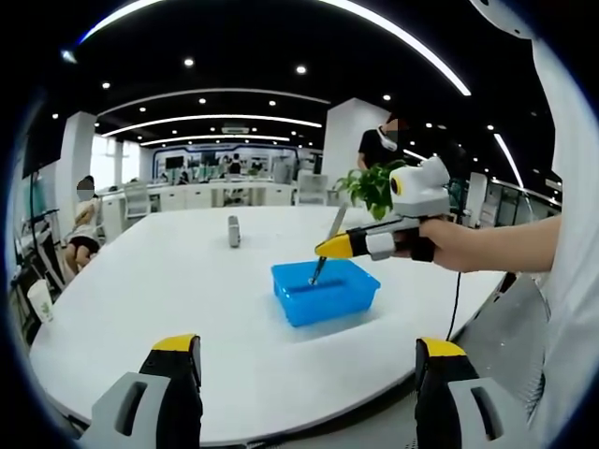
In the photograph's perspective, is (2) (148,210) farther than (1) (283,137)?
No

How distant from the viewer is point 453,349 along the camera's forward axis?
0.239ft

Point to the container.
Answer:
(328,293)

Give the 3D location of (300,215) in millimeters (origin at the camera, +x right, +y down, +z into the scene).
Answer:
(-52, -149, 1022)

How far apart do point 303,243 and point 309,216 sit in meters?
0.414

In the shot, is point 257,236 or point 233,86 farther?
point 233,86

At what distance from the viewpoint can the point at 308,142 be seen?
4.893 m

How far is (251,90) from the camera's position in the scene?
9.387ft

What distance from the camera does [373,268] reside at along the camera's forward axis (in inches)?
19.78

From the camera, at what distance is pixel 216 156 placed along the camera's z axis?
4646 mm

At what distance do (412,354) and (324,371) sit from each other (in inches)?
5.33

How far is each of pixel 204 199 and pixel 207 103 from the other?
9.816ft

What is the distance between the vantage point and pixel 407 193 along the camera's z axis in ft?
0.692

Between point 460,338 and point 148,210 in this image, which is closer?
point 460,338

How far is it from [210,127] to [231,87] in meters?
2.190

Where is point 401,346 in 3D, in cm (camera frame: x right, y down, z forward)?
(13.8, 15.6, 24.8)

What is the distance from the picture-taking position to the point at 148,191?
6.564ft

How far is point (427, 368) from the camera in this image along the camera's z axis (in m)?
0.066
